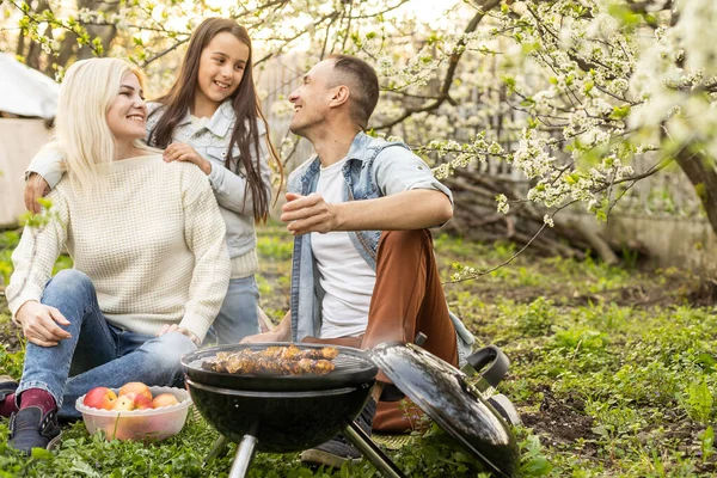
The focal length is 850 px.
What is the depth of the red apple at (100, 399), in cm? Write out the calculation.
Edge pixels: (83, 398), (117, 398)
Actual size ≈ 11.6 cm
Size in pixels = 117 - 83 = 34 px
Depth = focal length · actual size / size in pixels = 850 · 11.6 / 34 = 290.0 cm
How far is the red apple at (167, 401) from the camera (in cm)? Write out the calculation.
Edge pixels: (152, 405), (178, 400)
Actual size ≈ 9.3 cm
Size in pixels = √((178 - 152)² + (405 - 400)²) = 26 px
Depth = focal length · actual size / size in pixels = 850 · 9.3 / 26 = 304.0 cm
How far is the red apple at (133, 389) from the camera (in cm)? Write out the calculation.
Edge pixels: (118, 392), (152, 396)
Actual size ≈ 12.3 cm
Size in pixels = √((152 - 118)² + (396 - 392)²) = 34 px
Depth = focal length · actual size / size in pixels = 850 · 12.3 / 34 = 307.5 cm
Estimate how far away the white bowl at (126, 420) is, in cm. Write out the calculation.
Edge pixels: (75, 405), (191, 405)
Actual size ≈ 39.6 cm
Size in pixels = 191 - 75 = 116 px
Depth = focal length · actual size / size in pixels = 850 · 39.6 / 116 = 290.2 cm
